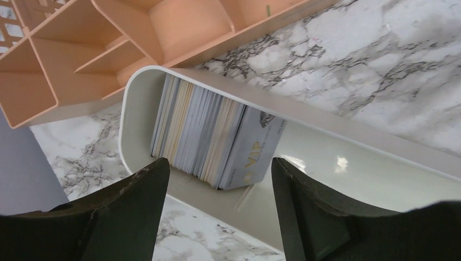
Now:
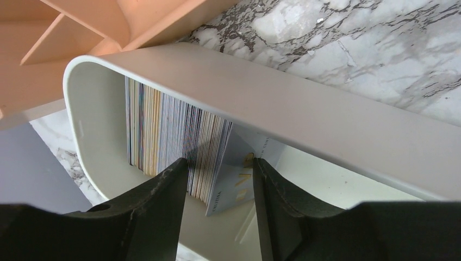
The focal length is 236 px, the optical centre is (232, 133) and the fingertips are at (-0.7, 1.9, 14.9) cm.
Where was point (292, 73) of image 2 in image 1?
[272, 92]
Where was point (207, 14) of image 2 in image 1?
[216, 52]
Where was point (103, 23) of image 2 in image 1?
[151, 50]
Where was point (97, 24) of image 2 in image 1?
[146, 49]
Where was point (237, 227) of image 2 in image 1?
[237, 199]
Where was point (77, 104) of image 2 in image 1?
[129, 99]
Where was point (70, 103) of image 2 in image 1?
[127, 97]
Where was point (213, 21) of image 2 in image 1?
[221, 56]
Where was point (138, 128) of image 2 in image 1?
[165, 123]
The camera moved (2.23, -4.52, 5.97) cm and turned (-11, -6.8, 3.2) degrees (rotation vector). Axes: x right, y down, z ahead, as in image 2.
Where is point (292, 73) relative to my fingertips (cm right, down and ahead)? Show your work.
Match in image 1: (272, 92)
Lens distortion: small
Corrected for the turn = (272, 92) rotated by (11, 6.8, -3.2) degrees = (301, 38)
Shift in y = 38 - 73 = -35 px
Pixels from centre = 38 - 133 = -95 px
Depth = (focal length * move down - pixels from centre * move ahead) / shift = (236 * (-4.52) - (-95) * 5.97) / (-35) = (-1066.72 - (-567.15)) / (-35) = -499.57 / (-35) = 14.3 cm
Right of the camera = (x - centre x) * depth / focal length = (292 - 232) * 14.3 / 236 = 3.6 cm
Down from the camera = (y - centre y) * depth / focal length = (73 - 133) * 14.3 / 236 = -3.6 cm
From the fingertips = (right, down, depth) - fingertips = (3.6, -3.6, 14.3) - (-0.7, 1.9, 14.9) = (4.3, -5.5, -0.6) cm
Between the fingers? no
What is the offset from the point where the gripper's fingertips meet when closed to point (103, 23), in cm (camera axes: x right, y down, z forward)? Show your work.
Match in image 1: (151, 50)
Lens distortion: small
Corrected for the turn = (151, 50) rotated by (11, 6.8, -3.2) degrees = (170, 3)
Shift in x = 170 - 103 = 67 px
Pixels from centre = 170 - 232 = -62 px
Depth = (focal length * move right - pixels from centre * move ahead) / shift = (236 * 2.23 - (-62) * 5.97) / 67 = (526.28 - (-370.14)) / 67 = 896.42 / 67 = 13.4 cm
Right of the camera = (x - centre x) * depth / focal length = (103 - 232) * 13.4 / 236 = -7.3 cm
Down from the camera = (y - centre y) * depth / focal length = (23 - 133) * 13.4 / 236 = -6.2 cm
From the fingertips = (right, down, depth) - fingertips = (-7.3, -6.2, 13.4) - (-0.7, 1.9, 14.9) = (-6.6, -8.1, -1.5) cm
Between the fingers? no
